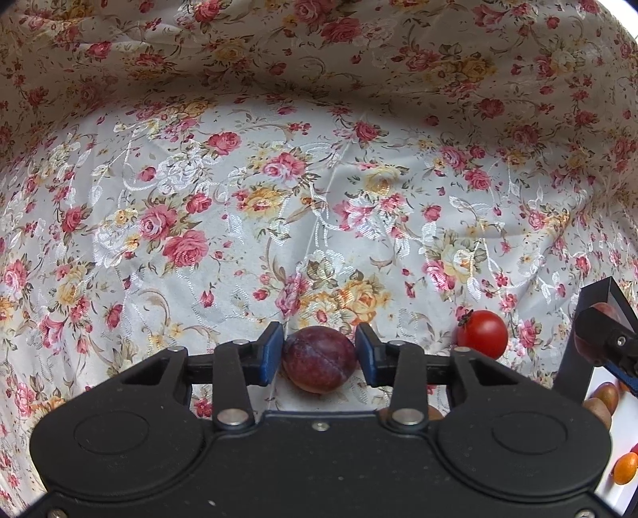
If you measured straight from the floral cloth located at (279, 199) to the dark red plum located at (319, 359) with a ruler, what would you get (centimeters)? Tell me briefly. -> It's about 10.9 cm.
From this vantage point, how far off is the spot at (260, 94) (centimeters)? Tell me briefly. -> The depth is 22.6 cm.
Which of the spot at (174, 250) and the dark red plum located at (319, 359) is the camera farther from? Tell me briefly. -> the spot at (174, 250)
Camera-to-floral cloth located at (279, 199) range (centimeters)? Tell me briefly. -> 19.2 cm, roughly.
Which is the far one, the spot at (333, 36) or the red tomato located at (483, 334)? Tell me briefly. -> the spot at (333, 36)
